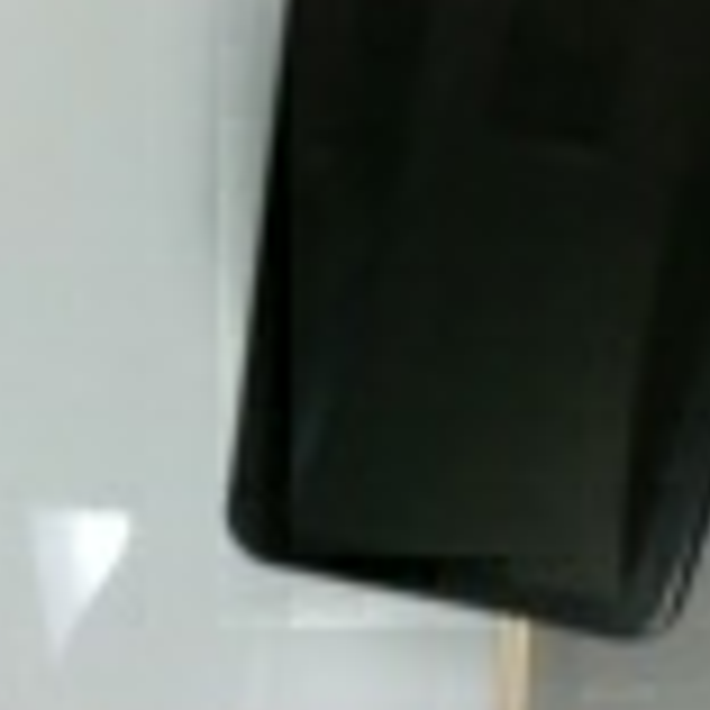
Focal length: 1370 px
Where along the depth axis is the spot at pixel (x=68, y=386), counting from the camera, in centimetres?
18 centimetres
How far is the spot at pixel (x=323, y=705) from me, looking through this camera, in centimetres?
20 centimetres
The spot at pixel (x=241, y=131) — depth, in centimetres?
17 centimetres
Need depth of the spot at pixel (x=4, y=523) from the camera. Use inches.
8 inches
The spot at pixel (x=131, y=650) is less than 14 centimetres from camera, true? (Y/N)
N
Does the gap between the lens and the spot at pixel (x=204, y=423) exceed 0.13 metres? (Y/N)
Y
